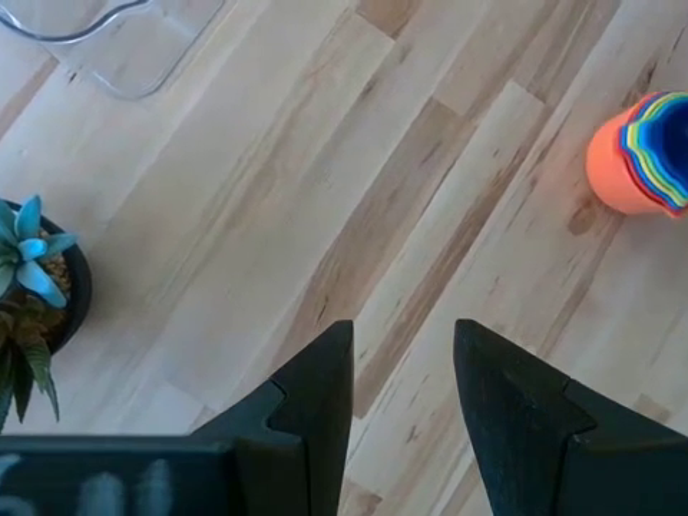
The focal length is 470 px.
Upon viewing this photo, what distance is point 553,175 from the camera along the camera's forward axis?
35.7 cm

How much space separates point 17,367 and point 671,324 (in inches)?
17.67

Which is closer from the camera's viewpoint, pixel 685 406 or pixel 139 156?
pixel 139 156

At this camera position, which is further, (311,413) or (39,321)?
(39,321)

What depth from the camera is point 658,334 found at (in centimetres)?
35.9

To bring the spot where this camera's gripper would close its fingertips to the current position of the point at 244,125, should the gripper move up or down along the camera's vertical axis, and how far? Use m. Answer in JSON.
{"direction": "up", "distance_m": 0.115}

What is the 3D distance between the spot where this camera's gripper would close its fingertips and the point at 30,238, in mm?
219

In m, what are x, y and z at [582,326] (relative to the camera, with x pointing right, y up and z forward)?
(0.187, -0.053, 0.353)

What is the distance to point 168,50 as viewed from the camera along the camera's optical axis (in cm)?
33.4

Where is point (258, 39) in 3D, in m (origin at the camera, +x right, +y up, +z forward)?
(-0.062, 0.159, 0.340)

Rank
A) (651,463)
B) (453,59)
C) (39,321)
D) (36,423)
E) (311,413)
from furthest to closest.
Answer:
(453,59)
(36,423)
(39,321)
(311,413)
(651,463)

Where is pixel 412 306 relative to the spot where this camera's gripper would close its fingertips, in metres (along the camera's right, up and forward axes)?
(0.035, -0.015, 0.233)

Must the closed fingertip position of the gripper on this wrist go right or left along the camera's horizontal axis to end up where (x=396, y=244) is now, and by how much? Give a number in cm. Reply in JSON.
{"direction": "right", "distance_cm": 2.3}

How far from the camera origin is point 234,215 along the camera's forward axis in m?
0.333

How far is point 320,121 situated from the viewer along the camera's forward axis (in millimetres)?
342

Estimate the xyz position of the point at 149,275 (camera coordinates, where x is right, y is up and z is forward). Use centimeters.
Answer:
(-13.3, -1.2, 32.6)

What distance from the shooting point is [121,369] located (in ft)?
1.054

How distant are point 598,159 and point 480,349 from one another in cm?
32.0

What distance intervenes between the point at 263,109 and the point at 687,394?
0.402m

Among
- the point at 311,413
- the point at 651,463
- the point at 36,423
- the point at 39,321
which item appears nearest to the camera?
the point at 651,463

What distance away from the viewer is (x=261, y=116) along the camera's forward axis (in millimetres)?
338

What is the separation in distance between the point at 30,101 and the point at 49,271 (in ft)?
0.459

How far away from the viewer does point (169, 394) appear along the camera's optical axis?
1.061 ft

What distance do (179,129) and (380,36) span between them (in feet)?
0.535

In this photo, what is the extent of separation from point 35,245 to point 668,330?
17.11 inches

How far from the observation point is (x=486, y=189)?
0.351 meters

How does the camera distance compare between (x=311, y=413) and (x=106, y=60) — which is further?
(x=106, y=60)
